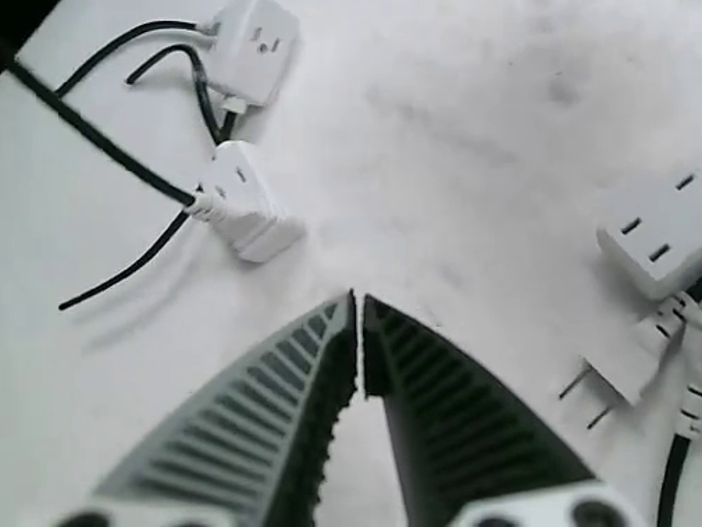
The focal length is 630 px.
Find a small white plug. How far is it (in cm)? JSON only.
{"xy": [235, 200], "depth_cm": 25.4}
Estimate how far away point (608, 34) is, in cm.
24.3
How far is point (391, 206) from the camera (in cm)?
26.2
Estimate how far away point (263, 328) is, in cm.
27.3
